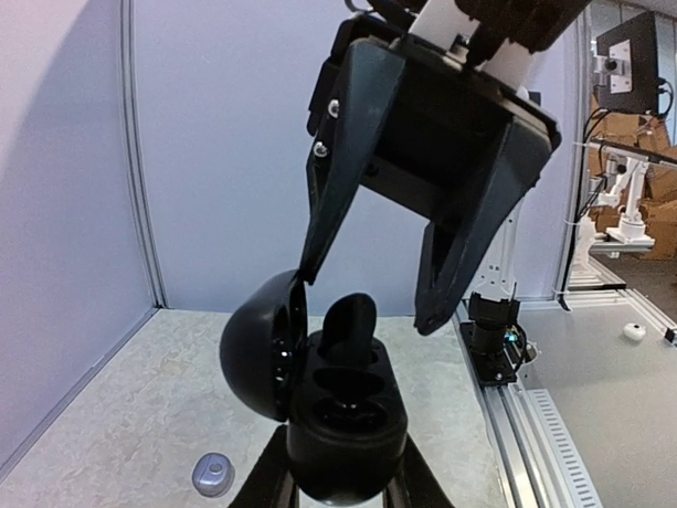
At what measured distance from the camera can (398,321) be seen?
798 mm

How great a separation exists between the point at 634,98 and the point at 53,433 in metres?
1.254

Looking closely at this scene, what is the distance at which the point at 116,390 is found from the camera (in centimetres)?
57.5

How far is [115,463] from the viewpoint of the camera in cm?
42.2

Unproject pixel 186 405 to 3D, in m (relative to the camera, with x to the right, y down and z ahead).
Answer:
(-0.251, 0.251, 0.554)

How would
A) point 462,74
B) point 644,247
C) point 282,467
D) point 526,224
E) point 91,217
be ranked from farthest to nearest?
point 644,247, point 526,224, point 91,217, point 462,74, point 282,467

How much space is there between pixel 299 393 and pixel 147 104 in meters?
0.905

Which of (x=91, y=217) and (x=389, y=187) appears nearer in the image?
(x=389, y=187)

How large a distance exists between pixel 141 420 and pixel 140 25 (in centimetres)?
84.5

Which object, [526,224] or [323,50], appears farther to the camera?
[526,224]

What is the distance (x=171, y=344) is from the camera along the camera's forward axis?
0.728 metres

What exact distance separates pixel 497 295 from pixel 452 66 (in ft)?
1.696

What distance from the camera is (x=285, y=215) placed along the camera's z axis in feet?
2.721

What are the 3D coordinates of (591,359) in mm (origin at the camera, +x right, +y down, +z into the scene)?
(488, 206, 596)

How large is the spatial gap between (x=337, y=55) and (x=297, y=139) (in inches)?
25.96

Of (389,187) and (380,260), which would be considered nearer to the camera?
(389,187)

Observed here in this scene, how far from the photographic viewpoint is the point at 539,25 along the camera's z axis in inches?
3.46

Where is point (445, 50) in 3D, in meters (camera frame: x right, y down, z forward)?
(0.044, -0.083, 0.134)

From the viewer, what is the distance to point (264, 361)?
7.7 centimetres

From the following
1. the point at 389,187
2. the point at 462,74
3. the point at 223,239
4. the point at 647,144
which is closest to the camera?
the point at 462,74

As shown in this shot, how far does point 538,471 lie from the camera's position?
1.300 feet

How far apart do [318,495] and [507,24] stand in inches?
5.32

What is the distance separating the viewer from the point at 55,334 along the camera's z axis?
555 millimetres
